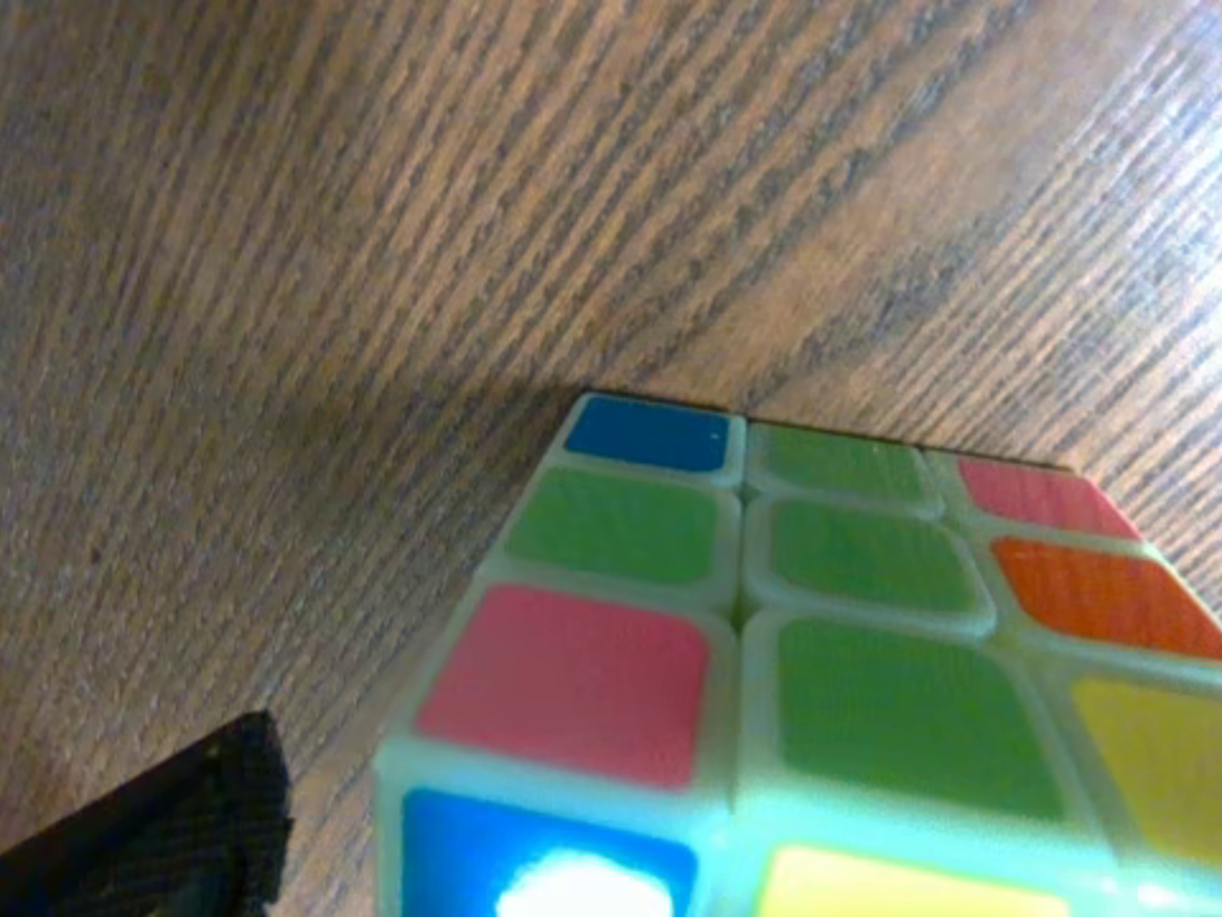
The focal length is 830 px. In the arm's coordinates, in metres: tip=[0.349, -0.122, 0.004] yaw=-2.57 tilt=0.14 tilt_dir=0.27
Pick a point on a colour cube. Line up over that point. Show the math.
Colour cube: pixel (833, 683)
Where the gripper would land: (656, 680)
Error right in the image ≈ 0.016 m
Error up in the image ≈ 0.035 m
Image right, in the arm's axes = (cos(yaw), sin(yaw)) = (cos(-2.57), sin(-2.57)) = (-0.841, -0.541)
Image up, in the arm's axes = (-sin(yaw), cos(yaw)) = (0.541, -0.841)
Move = error right * image right + error up * image up = 0.016 * (-0.841, -0.541) + 0.035 * (0.541, -0.841) = (0.005, -0.038) m
Goal = tip + move = (0.349, -0.122) + (0.005, -0.038) = (0.354, -0.160) m
Length of the move = sqrt(0.005^2 + (-0.038)^2) = 0.038 m
Lined up already (within 0.02 m)? 0.038 >= 0.02, so no
